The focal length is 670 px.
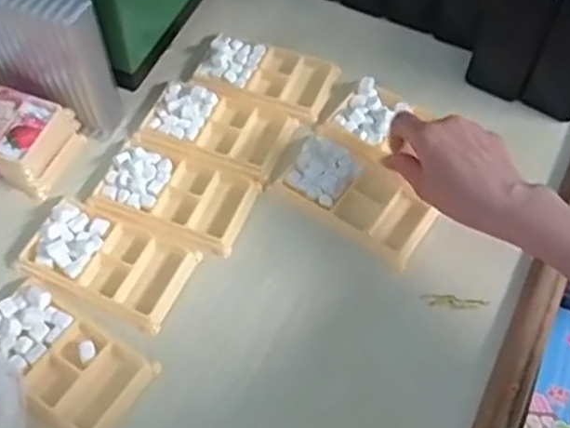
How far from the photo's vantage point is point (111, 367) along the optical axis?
50.3 centimetres

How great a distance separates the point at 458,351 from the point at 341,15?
39.1cm

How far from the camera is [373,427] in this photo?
489mm

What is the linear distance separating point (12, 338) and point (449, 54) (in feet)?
1.620

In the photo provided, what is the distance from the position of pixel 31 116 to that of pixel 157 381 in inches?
10.32

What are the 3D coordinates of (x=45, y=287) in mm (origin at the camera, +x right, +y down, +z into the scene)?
(-192, 58, 529)

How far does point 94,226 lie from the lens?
56.1 centimetres

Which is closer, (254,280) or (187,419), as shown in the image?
(187,419)

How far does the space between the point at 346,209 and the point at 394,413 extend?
17.4 centimetres

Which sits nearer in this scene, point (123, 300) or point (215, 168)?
point (123, 300)

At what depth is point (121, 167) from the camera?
0.589m

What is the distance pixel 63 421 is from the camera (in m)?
0.477

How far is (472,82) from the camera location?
663 mm

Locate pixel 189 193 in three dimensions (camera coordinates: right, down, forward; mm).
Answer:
(-84, -18, 584)

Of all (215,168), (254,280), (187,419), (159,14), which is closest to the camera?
(187,419)

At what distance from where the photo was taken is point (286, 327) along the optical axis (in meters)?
0.524

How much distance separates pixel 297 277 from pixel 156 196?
14.4 cm

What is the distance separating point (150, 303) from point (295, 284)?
118 millimetres

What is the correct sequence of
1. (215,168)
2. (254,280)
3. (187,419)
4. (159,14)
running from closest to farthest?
(187,419), (254,280), (215,168), (159,14)

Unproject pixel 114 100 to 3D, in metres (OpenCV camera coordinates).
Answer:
(-0.157, -0.104, 0.611)

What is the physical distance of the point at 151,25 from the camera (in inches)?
26.25

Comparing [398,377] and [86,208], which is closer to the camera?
[398,377]

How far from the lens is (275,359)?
20.19 inches
